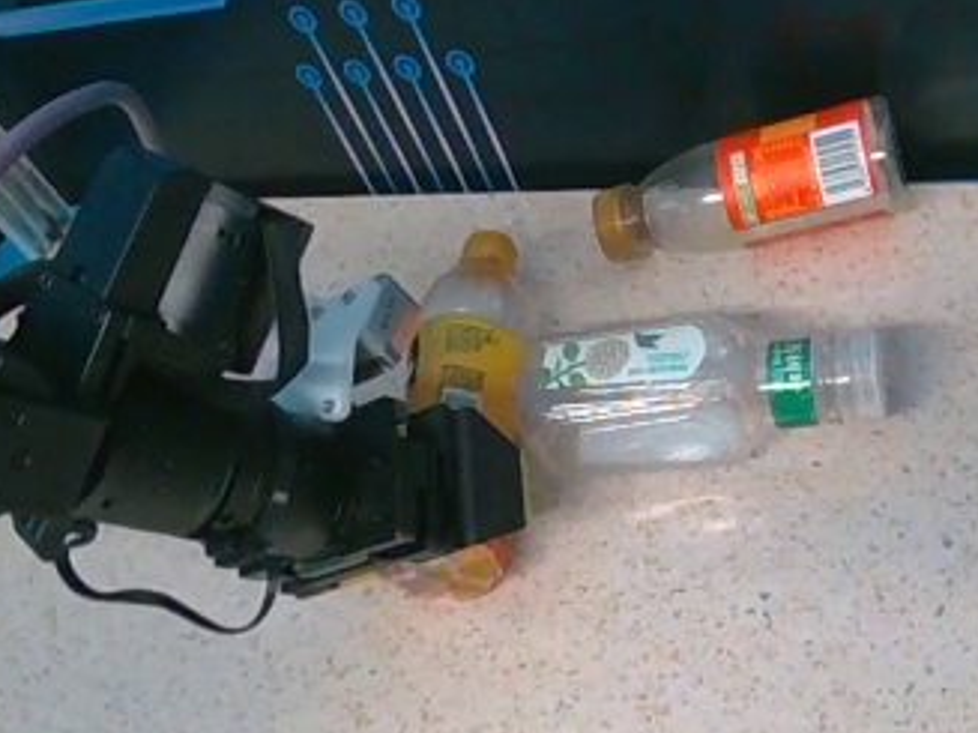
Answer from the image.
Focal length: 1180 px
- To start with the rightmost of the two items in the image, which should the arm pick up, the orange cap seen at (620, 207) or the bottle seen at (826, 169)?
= the bottle
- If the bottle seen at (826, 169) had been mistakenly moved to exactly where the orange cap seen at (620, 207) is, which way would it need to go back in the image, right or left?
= right
